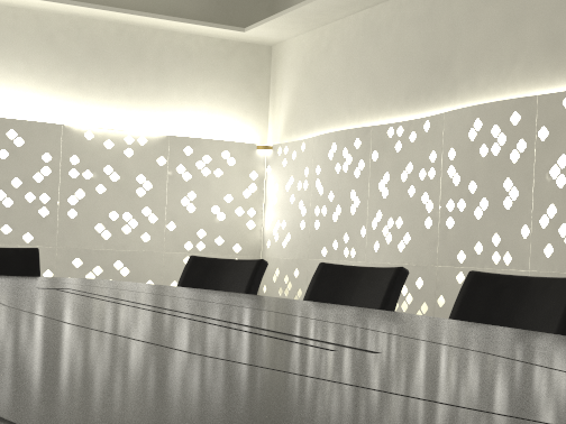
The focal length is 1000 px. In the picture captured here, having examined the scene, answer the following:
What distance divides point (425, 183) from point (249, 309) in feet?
7.80

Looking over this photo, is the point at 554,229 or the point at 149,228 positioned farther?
the point at 149,228

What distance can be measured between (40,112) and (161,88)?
70 centimetres

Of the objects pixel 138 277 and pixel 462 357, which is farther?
pixel 138 277

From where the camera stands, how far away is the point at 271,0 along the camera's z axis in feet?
19.8

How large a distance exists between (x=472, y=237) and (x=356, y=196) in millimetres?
950

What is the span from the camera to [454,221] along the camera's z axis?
4.12 m

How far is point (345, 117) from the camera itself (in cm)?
515

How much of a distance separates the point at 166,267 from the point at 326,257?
97 cm

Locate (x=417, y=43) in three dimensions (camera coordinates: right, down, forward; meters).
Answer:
(0.61, -0.77, 4.58)

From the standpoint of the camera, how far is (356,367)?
105 centimetres

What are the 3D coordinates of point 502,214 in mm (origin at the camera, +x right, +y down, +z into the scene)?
(848, 11, 3835)

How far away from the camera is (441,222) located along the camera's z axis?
13.7ft

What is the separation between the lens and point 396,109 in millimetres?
4699

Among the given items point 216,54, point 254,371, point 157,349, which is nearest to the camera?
point 254,371

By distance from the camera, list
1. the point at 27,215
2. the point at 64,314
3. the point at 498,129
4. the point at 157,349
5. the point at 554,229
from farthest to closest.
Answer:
the point at 27,215 → the point at 498,129 → the point at 554,229 → the point at 64,314 → the point at 157,349

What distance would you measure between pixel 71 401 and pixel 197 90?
5153 millimetres

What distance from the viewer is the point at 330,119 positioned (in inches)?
208

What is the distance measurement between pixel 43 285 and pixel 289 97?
3.19 meters

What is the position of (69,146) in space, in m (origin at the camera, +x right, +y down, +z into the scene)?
(-1.13, -0.35, 5.33)

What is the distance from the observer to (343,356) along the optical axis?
116 cm

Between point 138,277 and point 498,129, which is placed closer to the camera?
point 498,129

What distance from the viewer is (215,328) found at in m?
1.52
